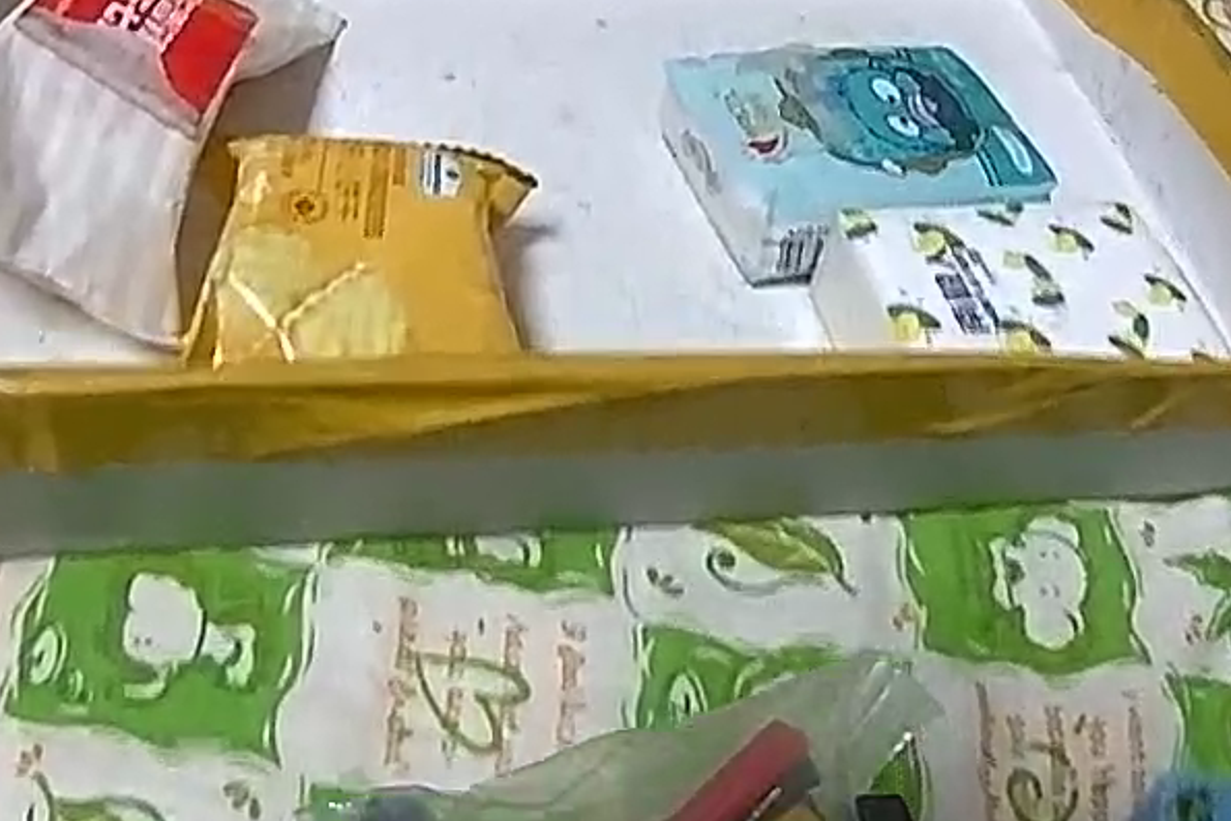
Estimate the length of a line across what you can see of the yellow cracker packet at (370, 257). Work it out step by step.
Physical size ≈ 4.7 cm
Endpoints: (218, 246), (498, 268)
Apparent size = √((498 - 218)² + (268 - 246)²) = 281 px
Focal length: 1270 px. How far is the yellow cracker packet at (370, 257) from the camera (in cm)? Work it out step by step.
Distance = focal length × physical size / apparent size = 1270 × 4.7 / 281 = 21.2 cm
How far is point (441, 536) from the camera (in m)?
0.20
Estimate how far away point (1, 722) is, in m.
0.17
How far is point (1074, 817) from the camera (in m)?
0.19
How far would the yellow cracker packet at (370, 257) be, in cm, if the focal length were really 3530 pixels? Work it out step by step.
Distance = focal length × physical size / apparent size = 3530 × 4.7 / 281 = 59.0 cm
